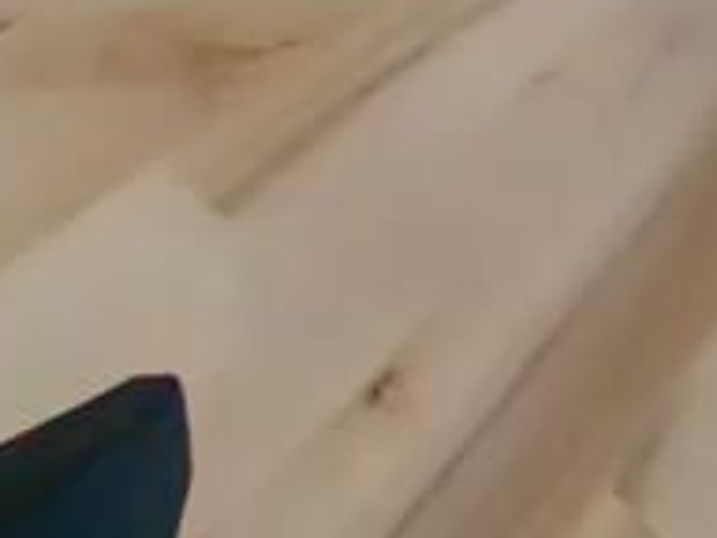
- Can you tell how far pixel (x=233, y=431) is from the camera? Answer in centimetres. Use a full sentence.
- The distance from the camera to pixel (x=233, y=431) comes out to 26.4 cm.
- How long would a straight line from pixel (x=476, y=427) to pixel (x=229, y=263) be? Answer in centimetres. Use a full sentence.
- Measured point to point, pixel (x=476, y=427) and pixel (x=229, y=263) are 7.0 cm apart.
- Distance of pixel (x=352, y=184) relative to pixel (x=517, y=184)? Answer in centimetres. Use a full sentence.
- The vector from pixel (x=517, y=184) to pixel (x=352, y=184) has a length of 5.1 cm.
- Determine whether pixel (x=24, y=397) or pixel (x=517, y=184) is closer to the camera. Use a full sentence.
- Comparing how far pixel (x=24, y=397) and pixel (x=517, y=184) are from the camera, the nearer is pixel (x=24, y=397).
